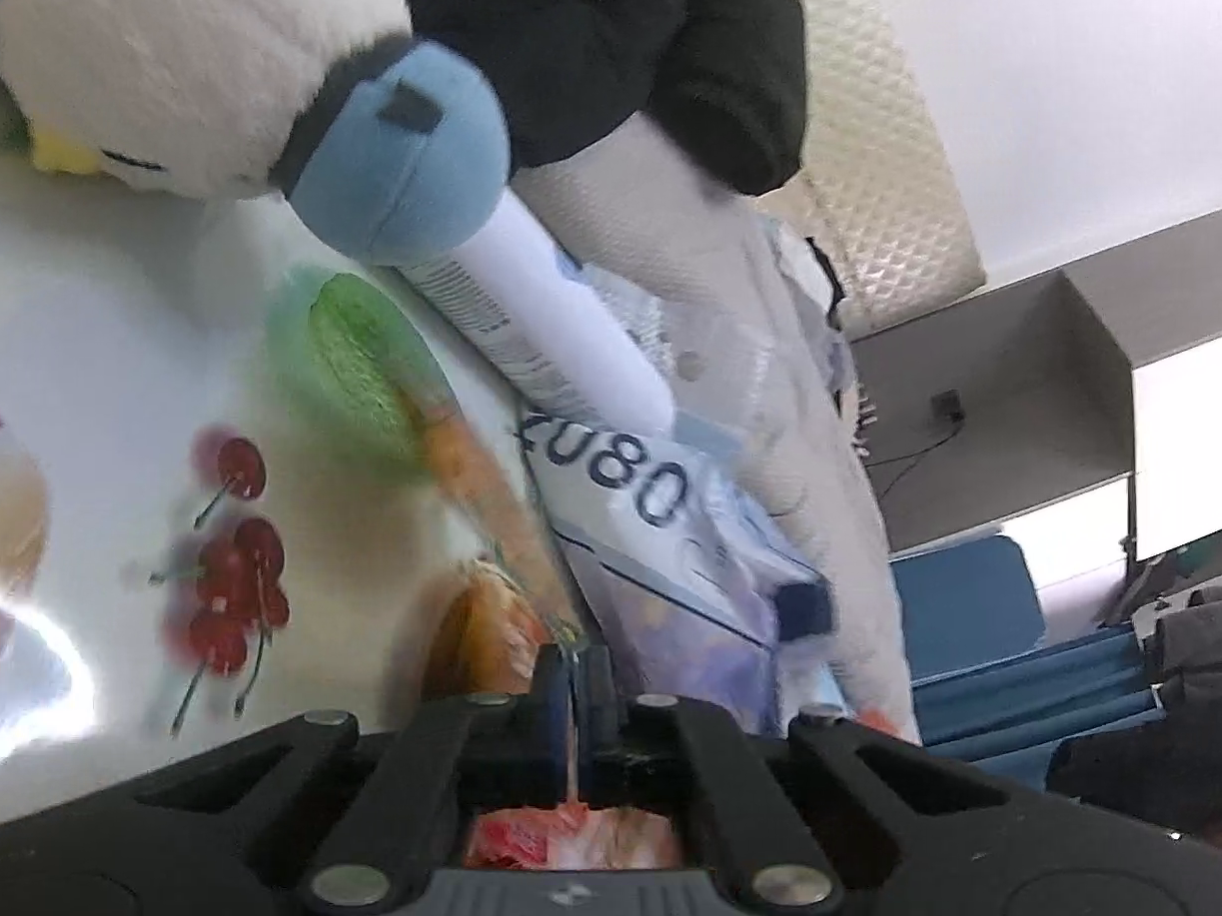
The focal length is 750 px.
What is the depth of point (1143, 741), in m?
1.120
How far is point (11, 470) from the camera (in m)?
0.140
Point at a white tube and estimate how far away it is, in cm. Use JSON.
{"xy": [505, 288], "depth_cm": 30.4}
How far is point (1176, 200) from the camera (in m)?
1.544
